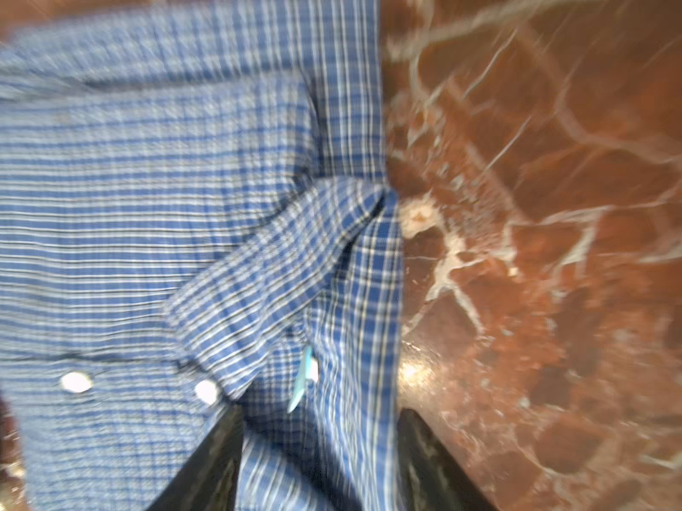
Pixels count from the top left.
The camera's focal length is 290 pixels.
how far the folded blue checked shirt @ (139, 221) from pixel (256, 261)
A: 2.3 inches
B: 4.6 inches
Answer: A
How far away does the folded blue checked shirt @ (139, 221) sit from the point where this was shot?
A: 4.8 inches
B: 7.7 inches
Answer: A
What's the camera's distance to pixel (256, 262)?
A: 4.6 inches
B: 3.0 inches
Answer: A
As seen in the photo, which lies farther from the camera: pixel (120, 94) or pixel (596, 256)?
A: pixel (120, 94)
B: pixel (596, 256)
Answer: B
which is deeper pixel (256, 261) or pixel (423, 112)
A: pixel (423, 112)
B: pixel (256, 261)
Answer: A
Let me know the depth of pixel (89, 261).
A: 5.0 inches
B: 3.5 inches
Answer: A
How far into the scene is pixel (140, 417), counting from the camera?
A: 5.5 inches
B: 3.3 inches
Answer: A
Judging from the image, how far is pixel (89, 261) from pixel (423, 112)?
A: 3.3 inches
B: 14.1 inches
C: 29.1 inches
D: 6.8 inches
Answer: D
